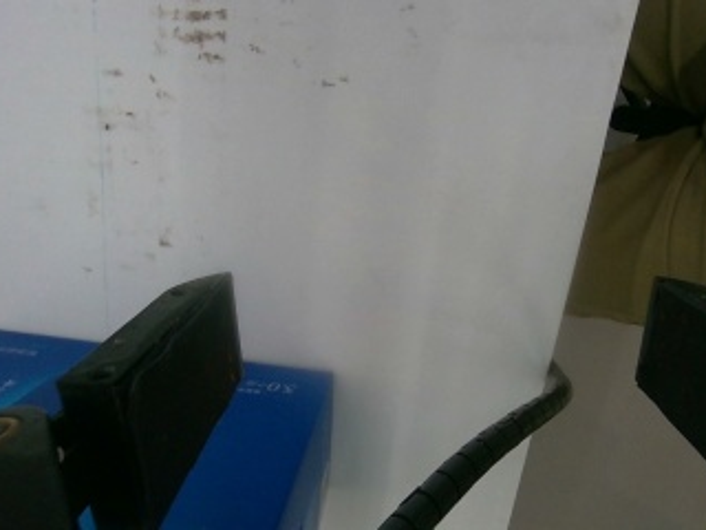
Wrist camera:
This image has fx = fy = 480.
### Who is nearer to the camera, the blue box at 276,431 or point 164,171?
the blue box at 276,431

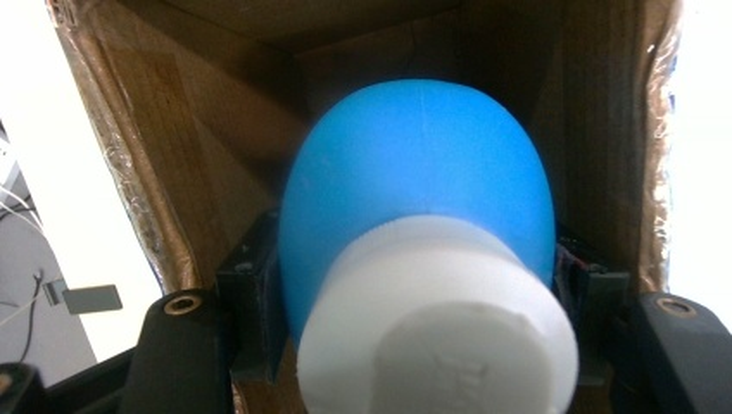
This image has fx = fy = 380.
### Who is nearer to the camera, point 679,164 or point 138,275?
point 679,164

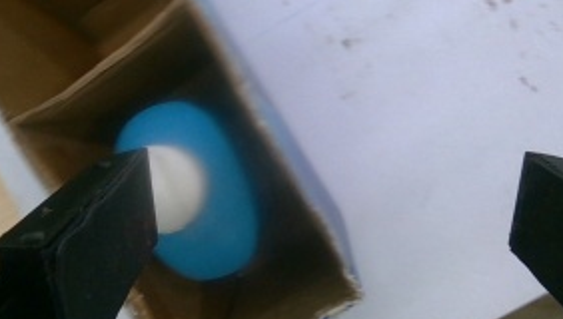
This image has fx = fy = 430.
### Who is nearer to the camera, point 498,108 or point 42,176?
point 42,176

